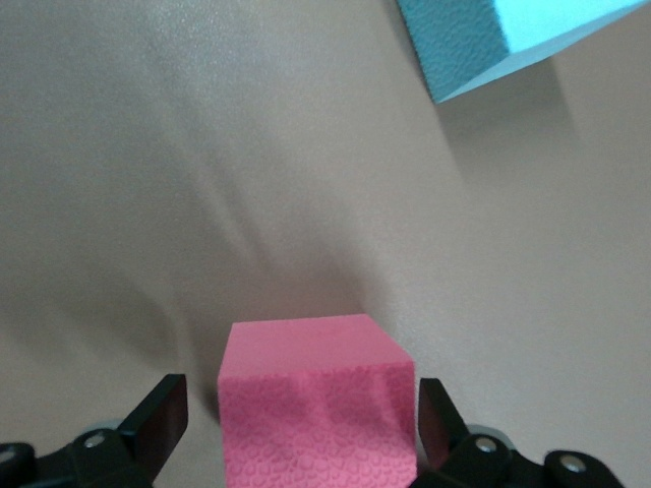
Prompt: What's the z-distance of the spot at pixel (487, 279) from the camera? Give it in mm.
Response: About 188 mm.

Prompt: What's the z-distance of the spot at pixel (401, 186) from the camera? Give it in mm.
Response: About 177 mm.

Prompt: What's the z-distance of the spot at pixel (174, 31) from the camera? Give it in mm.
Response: About 157 mm.

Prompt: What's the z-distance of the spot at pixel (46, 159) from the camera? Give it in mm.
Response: About 154 mm.

